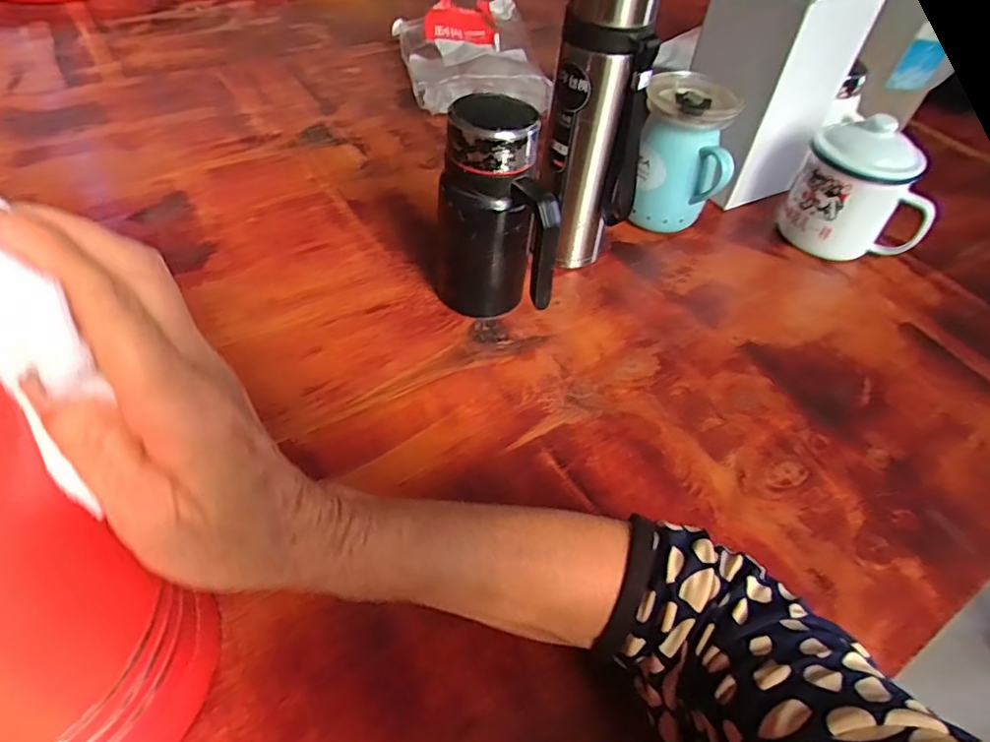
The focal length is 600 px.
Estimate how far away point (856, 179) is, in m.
0.532
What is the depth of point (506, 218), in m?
0.407
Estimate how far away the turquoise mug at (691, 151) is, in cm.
57.5
